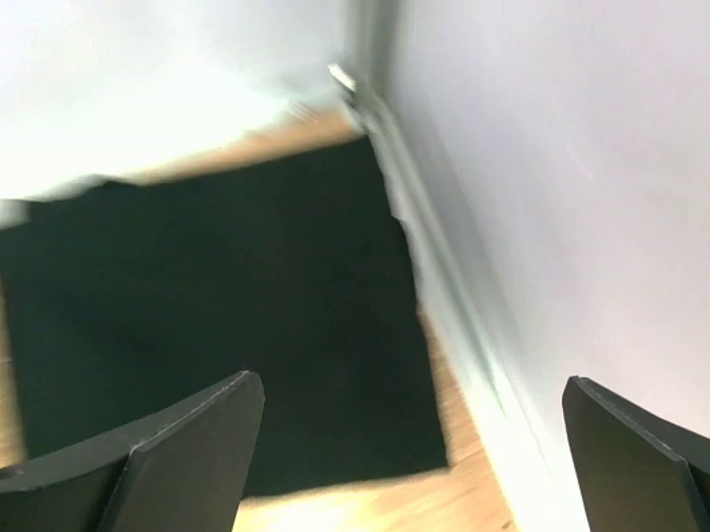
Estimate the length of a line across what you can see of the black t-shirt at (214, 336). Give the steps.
Actual span: about 27.9 cm
Endpoints: (14, 377), (416, 295)
Span in pixels = sqrt((416 - 14)^2 + (377 - 295)^2) = 410 px
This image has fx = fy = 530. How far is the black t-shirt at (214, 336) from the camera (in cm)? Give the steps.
Depth = focal length * actual span / span in pixels = 530 * 27.9 / 410 = 36.1 cm
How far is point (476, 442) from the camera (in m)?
0.41
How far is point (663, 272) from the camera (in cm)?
20.3
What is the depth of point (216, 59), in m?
0.34
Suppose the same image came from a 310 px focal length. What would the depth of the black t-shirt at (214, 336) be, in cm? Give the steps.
Depth = focal length * actual span / span in pixels = 310 * 27.9 / 410 = 21.1 cm
